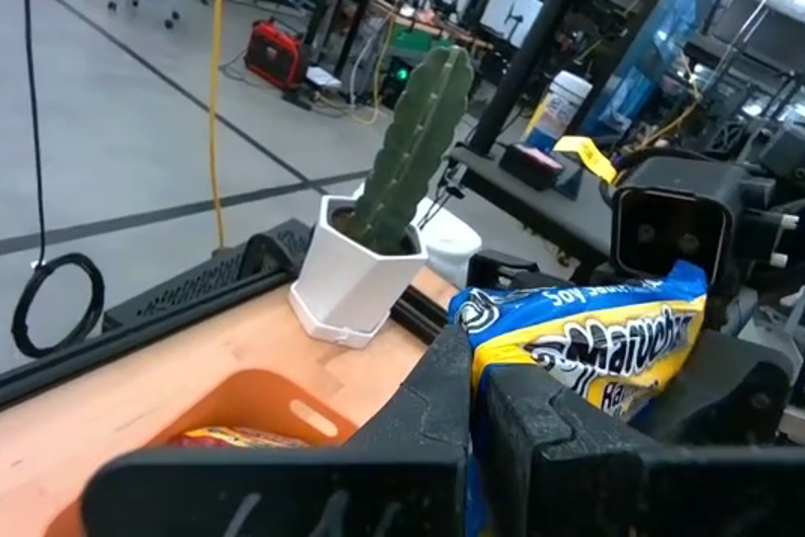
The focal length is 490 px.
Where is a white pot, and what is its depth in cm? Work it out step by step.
Pixel: (351, 283)
Opposite edges: (306, 258), (402, 291)
Size in pixels = sqrt((402 - 306)**2 + (291 - 258)**2) = 102 px
Real size ~ 11.9 cm
Depth = focal length * real size / size in pixels = 490 * 11.9 / 102 = 57.2 cm
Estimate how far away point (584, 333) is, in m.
0.121
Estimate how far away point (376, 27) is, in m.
4.593
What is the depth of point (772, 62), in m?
4.214
